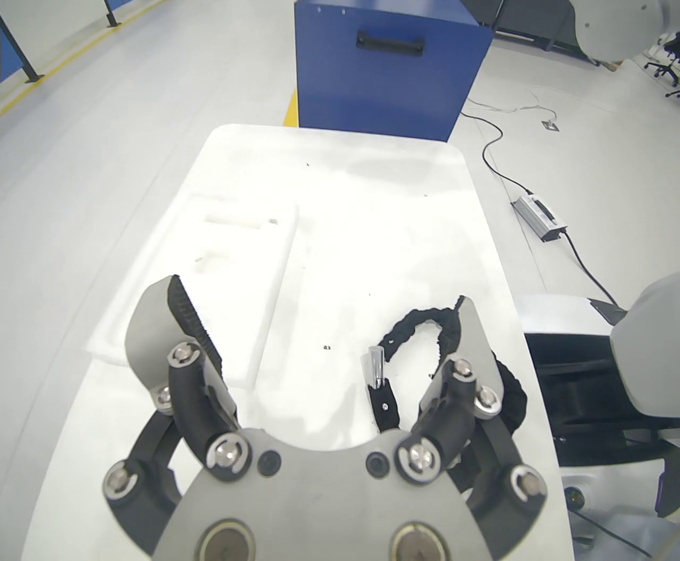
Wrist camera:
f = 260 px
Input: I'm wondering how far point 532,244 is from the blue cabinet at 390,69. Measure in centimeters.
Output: 121.3 centimeters
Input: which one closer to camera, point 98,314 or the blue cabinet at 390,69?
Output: The blue cabinet at 390,69
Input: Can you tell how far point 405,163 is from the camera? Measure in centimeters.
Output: 56.1 centimeters
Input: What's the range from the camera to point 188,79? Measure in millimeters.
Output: 1945 millimeters
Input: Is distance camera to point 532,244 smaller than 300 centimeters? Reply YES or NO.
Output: YES
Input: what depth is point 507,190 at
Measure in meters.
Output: 1.475 meters
